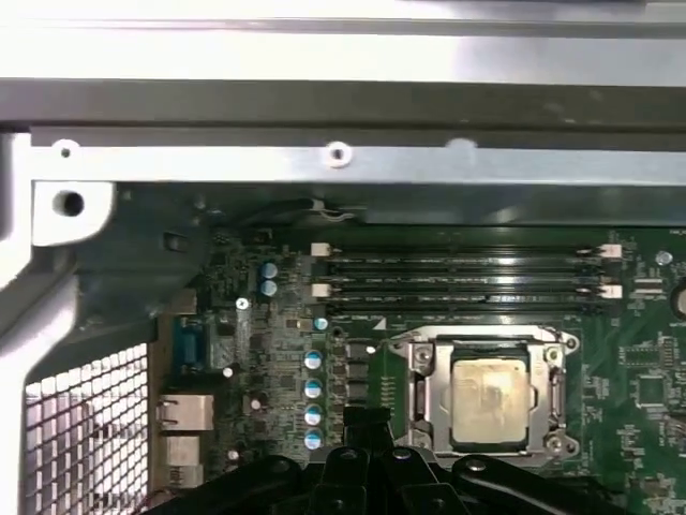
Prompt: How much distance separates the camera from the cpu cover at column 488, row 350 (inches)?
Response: Roughly 8.8 in.

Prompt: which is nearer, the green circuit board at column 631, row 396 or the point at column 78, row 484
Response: The point at column 78, row 484 sits closer.

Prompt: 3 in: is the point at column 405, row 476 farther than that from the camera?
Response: Yes

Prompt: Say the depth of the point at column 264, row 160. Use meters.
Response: About 0.078 m.

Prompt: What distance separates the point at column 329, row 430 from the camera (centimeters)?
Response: Maybe 22.4 cm.

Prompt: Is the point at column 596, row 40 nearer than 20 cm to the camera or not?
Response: No

